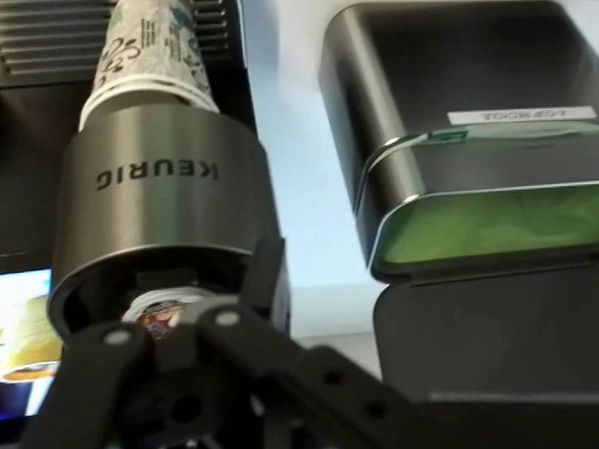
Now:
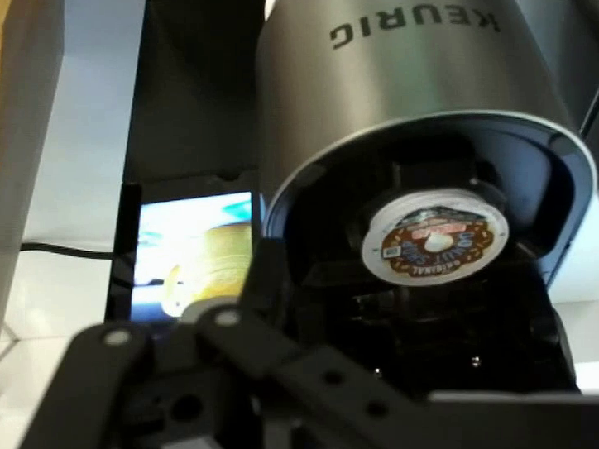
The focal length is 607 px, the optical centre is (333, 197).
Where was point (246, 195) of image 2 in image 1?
hidden
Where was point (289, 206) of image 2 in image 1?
[66, 297]
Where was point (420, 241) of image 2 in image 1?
[164, 321]
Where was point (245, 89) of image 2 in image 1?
hidden
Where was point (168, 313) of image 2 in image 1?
out of view
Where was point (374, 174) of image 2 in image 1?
[127, 277]
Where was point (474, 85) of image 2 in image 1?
[184, 224]
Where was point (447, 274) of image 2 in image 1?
hidden
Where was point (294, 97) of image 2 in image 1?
[69, 222]
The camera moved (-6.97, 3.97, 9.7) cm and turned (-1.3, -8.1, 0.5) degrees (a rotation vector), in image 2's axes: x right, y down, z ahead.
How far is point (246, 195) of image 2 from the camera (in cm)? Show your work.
In image 1: hidden, so can't triangulate
Estimated depth ≈ 31.2 cm
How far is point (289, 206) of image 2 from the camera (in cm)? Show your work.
In image 1: (66, 297)
Lens distortion: small
Corrected for the turn = (66, 297) rotated by (1.3, 8.1, -0.5) degrees = (164, 280)
Shift in x = 164 - 289 = -125 px
Pixels from centre = 164 - 333 = -169 px
Depth = (focal length × move right - pixels from centre × move ahead) / shift = (607 × (-6.97) - (-169) × 9.7) / (-125) = (-4230.79 - (-1639.3)) / (-125) = -2591.49 / (-125) = 20.7 cm
